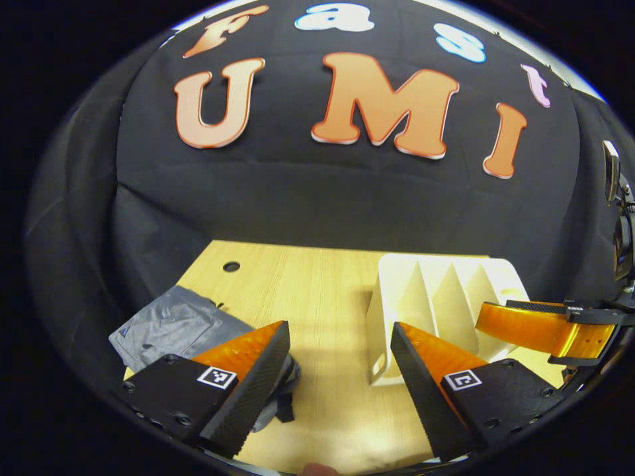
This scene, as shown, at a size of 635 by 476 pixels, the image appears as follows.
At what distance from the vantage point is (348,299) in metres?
0.525

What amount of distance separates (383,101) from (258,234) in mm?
615

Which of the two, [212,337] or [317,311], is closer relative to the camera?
[212,337]

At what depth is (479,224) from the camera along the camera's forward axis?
0.609 m

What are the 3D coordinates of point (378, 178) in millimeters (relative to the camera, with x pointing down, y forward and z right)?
(-196, 573, 172)

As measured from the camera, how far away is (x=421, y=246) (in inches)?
28.27

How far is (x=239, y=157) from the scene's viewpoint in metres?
0.547

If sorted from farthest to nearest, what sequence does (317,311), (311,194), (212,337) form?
(311,194)
(317,311)
(212,337)

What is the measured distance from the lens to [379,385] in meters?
0.304

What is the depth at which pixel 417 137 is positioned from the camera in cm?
46.8

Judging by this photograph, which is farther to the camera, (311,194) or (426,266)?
(311,194)

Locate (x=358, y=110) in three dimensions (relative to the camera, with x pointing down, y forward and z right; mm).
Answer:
(-370, 439, 95)

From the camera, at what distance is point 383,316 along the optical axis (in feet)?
0.962

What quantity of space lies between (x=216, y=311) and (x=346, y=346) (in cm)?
31.1

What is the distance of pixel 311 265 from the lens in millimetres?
651

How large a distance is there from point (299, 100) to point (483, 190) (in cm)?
64.4

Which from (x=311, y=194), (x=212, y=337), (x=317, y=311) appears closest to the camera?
(x=212, y=337)

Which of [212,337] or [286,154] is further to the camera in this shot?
[286,154]

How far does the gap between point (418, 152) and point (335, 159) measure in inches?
9.25

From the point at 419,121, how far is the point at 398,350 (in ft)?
1.922

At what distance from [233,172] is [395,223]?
0.548m

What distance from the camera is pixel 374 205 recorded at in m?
0.632

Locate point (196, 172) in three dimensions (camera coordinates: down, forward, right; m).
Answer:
(-0.242, 0.581, -0.399)
